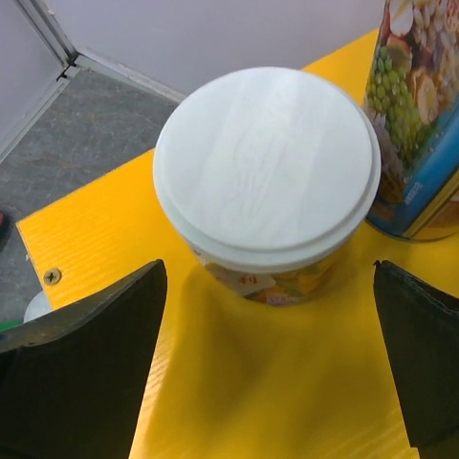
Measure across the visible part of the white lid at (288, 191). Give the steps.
True size ≈ 6.3 cm
Endpoints: (170, 116), (353, 232)
Apparent size = √((353 - 170)² + (232 - 116)²) = 217 px
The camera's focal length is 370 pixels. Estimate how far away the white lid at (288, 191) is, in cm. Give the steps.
Distance from the camera = focal length · true size / apparent size = 370 · 6.3 / 217 = 10.7 cm
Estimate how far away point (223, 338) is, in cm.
15.8
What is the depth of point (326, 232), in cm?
9.7
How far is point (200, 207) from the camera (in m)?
0.10
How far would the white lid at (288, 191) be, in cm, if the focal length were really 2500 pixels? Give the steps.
Distance from the camera = focal length · true size / apparent size = 2500 · 6.3 / 217 = 72.6 cm
